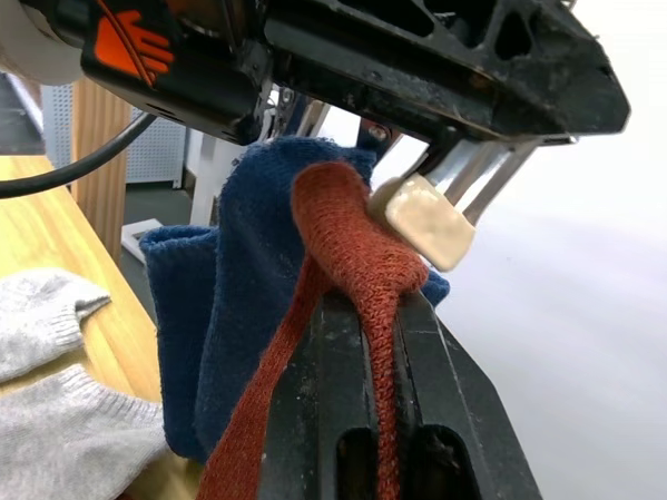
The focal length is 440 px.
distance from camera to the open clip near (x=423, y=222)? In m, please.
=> Roughly 0.097 metres.
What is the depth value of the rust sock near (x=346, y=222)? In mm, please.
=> It's roughly 91 millimetres from the lens.
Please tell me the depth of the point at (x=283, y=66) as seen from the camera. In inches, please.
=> It's 3.7 inches away.
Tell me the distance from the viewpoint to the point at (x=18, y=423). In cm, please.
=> Its depth is about 21.1 centimetres.
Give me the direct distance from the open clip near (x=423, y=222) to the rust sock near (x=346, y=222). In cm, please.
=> 1.8 centimetres
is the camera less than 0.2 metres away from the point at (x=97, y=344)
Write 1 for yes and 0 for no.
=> 0
